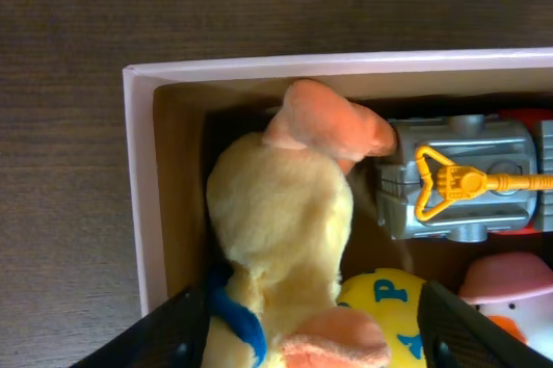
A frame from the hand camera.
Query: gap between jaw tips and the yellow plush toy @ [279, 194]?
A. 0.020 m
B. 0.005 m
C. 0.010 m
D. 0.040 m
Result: D
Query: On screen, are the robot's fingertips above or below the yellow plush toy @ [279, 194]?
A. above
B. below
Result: B
